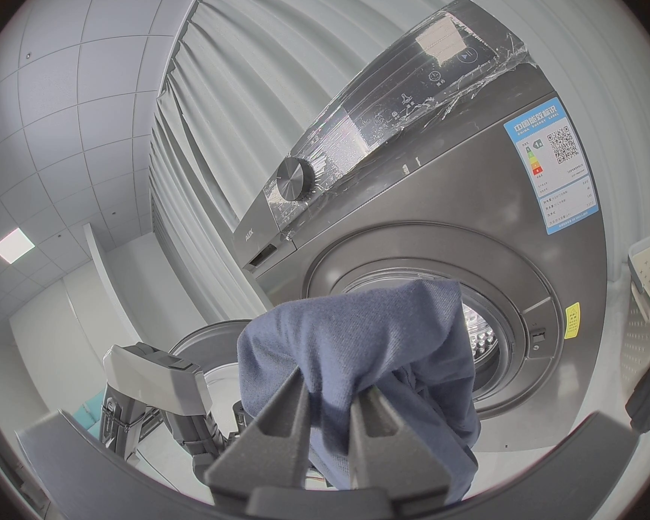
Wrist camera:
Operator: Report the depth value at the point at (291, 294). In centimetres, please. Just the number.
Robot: 40.2
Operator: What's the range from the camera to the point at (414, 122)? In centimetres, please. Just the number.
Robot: 14.3
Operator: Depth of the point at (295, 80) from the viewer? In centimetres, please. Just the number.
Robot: 67.6
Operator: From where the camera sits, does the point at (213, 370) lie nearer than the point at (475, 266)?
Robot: No
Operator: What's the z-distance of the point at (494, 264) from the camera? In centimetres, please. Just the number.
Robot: 16.9
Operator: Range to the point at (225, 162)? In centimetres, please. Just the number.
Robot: 111.0
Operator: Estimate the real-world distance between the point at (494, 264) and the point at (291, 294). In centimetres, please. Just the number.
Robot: 35.2
